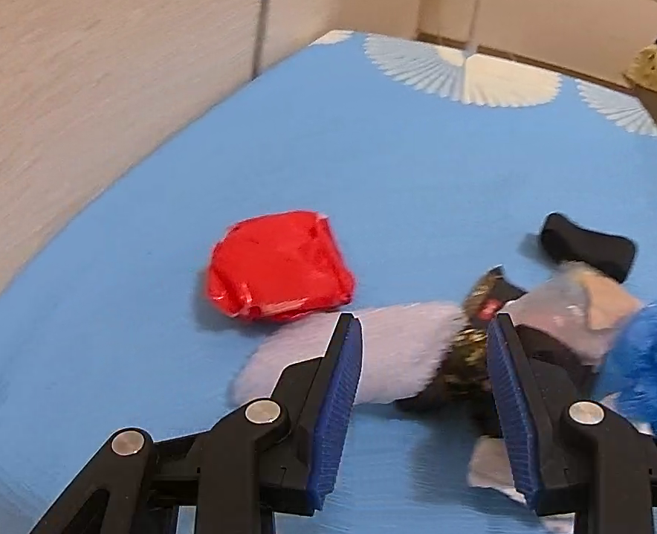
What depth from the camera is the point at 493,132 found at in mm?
404

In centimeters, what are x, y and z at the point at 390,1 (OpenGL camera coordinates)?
(12.3, 61.6, -93.4)

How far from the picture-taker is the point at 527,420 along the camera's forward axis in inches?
2.96

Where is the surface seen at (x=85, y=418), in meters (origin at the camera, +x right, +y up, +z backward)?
(-0.115, -0.071, -0.184)

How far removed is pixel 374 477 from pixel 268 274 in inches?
4.24

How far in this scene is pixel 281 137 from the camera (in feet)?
1.180

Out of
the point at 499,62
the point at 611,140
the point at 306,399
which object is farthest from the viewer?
the point at 499,62

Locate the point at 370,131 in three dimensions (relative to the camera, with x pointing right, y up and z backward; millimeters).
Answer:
(35, 117, -385)

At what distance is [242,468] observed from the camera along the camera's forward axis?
0.227 feet

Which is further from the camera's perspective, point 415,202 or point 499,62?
point 499,62

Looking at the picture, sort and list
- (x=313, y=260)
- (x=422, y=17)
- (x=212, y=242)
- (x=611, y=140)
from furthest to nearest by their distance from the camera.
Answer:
(x=422, y=17)
(x=611, y=140)
(x=212, y=242)
(x=313, y=260)

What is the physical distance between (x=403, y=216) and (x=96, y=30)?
23.5cm

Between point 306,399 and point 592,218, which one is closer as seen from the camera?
point 306,399

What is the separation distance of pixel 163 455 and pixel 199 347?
143mm

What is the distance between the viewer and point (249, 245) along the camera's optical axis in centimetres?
23.8

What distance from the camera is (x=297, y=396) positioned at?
0.090 meters

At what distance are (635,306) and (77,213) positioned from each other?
0.352m

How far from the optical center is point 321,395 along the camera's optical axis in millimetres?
89

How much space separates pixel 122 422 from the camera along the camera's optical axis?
0.185 metres

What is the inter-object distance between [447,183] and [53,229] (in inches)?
11.06

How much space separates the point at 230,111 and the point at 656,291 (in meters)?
0.366

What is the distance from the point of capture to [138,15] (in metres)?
0.255

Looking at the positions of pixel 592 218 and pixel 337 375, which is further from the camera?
pixel 592 218
